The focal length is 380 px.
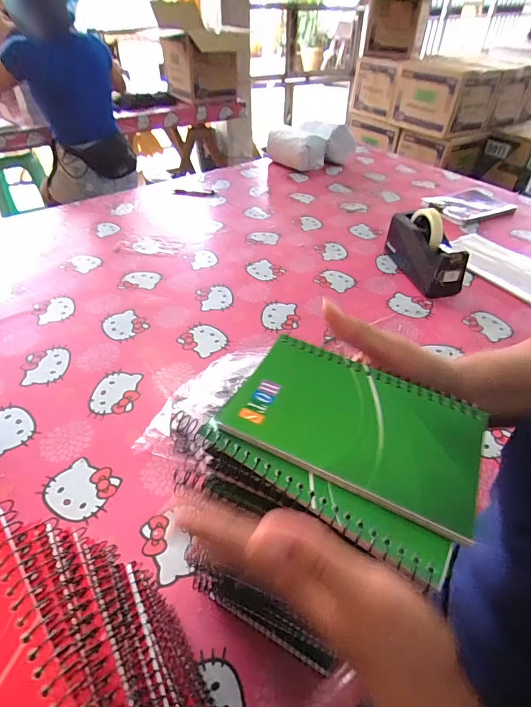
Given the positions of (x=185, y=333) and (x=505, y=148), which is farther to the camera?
(x=505, y=148)

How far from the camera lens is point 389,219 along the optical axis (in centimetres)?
100.4

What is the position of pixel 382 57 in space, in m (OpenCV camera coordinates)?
(0.666, -1.677, 2.127)

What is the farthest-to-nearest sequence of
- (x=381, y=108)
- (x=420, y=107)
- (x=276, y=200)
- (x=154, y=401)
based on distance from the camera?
(x=381, y=108) → (x=420, y=107) → (x=276, y=200) → (x=154, y=401)

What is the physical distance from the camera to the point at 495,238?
37.46 inches

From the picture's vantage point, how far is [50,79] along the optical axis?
4.076ft

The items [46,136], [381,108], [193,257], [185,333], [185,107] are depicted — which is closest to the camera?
[185,333]

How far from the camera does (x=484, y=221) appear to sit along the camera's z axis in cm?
101.1

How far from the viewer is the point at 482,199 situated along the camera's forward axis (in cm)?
110.1

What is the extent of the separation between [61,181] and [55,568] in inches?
69.90

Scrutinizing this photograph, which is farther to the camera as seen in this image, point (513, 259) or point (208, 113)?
point (208, 113)

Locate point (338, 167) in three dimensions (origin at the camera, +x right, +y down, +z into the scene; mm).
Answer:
(254, -645, 1298)

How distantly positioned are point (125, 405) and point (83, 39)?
58.28 inches

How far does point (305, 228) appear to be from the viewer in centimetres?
97.7

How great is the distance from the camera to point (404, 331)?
683mm

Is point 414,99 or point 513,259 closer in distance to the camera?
point 513,259

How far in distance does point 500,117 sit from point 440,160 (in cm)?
40.5

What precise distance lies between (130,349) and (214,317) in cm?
16.1

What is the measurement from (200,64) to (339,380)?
221.3 centimetres

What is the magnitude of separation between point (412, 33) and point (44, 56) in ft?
6.453

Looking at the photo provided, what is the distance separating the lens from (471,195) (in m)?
1.110

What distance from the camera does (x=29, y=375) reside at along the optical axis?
59.6 centimetres

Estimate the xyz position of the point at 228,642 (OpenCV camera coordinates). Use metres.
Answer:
(-0.036, 0.280, 0.364)
